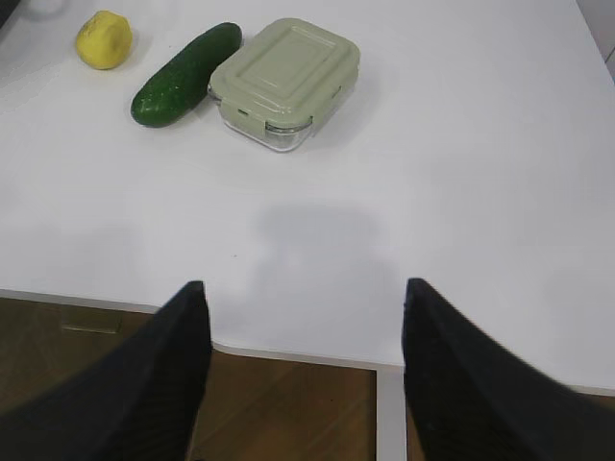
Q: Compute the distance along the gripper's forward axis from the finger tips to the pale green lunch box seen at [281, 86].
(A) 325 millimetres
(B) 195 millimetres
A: (A)
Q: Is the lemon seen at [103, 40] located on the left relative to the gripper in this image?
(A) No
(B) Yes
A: (B)
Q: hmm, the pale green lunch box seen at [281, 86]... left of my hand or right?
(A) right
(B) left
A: (B)
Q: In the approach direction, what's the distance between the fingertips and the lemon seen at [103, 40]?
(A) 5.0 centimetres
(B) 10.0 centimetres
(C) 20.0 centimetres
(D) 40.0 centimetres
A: (D)
